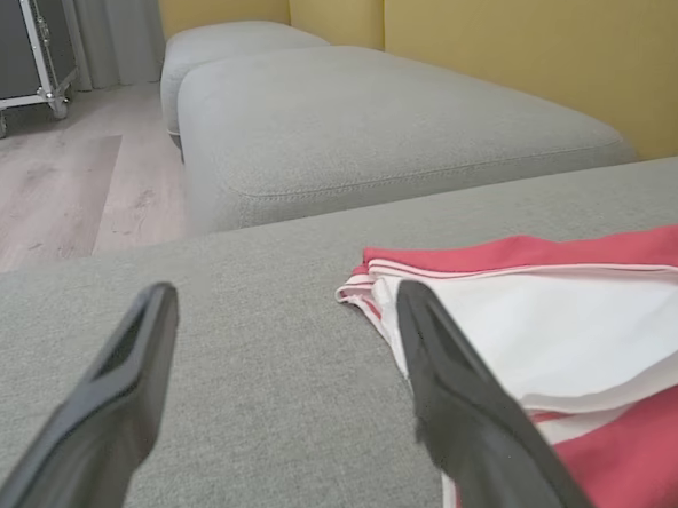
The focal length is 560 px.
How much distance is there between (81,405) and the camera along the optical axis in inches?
2.80

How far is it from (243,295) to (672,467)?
217 millimetres

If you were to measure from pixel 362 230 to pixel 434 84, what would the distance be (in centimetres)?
61.2

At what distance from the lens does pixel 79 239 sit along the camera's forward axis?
132.5cm

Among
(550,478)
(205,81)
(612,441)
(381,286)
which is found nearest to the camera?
(550,478)

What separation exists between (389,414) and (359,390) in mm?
19

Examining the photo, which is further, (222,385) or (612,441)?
(222,385)

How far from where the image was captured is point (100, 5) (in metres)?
3.143

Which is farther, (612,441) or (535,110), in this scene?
(535,110)

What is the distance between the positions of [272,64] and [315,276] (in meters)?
0.972

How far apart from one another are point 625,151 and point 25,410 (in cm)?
74.8

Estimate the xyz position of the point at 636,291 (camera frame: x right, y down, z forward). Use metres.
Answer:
(0.140, 0.018, 0.278)

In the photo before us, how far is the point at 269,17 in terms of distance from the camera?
2627 mm

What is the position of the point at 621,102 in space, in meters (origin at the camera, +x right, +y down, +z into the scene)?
(0.390, -0.211, 0.809)

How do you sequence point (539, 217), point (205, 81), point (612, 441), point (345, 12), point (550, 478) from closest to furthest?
point (550, 478) → point (612, 441) → point (539, 217) → point (205, 81) → point (345, 12)

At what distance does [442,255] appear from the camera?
0.327m

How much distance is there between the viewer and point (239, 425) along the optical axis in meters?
0.234

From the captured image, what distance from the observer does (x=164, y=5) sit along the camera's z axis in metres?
2.555

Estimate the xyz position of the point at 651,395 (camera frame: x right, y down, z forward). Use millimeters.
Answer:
(124, 57, 234)

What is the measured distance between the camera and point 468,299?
11.55 inches

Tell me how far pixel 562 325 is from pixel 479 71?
3.257 feet

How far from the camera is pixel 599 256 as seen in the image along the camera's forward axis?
308 millimetres

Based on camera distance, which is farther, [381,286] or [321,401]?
[381,286]
